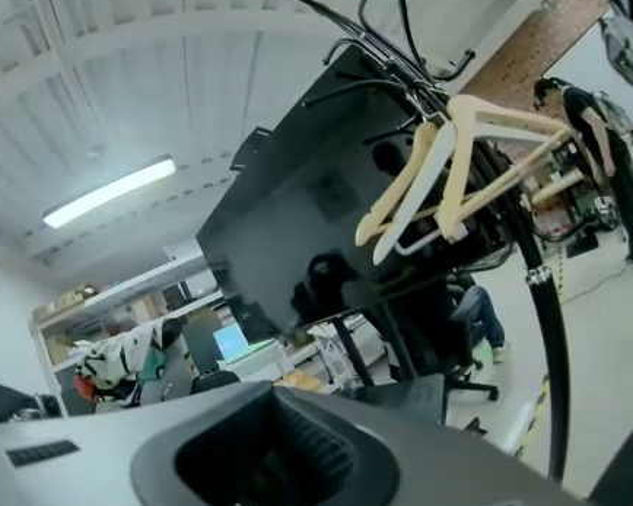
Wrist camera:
(1) For the spot at pixel column 365, row 78 and the spot at pixel column 107, row 181, which is farther from the camera?
Solution: The spot at pixel column 107, row 181
(2) What depth would a depth sensor at the camera report for the spot at pixel column 113, row 222 (m)?
Solution: 2.05 m
(3) How far is the spot at pixel column 241, row 130 away from the spot at pixel column 126, row 344 (m)?
Solution: 2.40 m
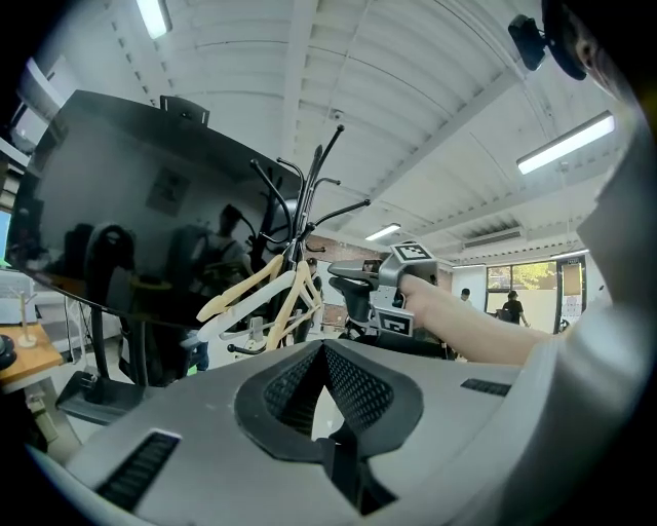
(4) For the spot at pixel column 190, row 212 and the spot at pixel column 207, row 377, which is farther from the camera?
Solution: The spot at pixel column 190, row 212
(5) What depth would a depth sensor at the camera report for the spot at pixel column 451, row 218 (m)?
Solution: 2.61 m
(6) How far is the spot at pixel column 207, row 377 away from the spot at pixel column 359, row 354 (m)?
Solution: 0.08 m
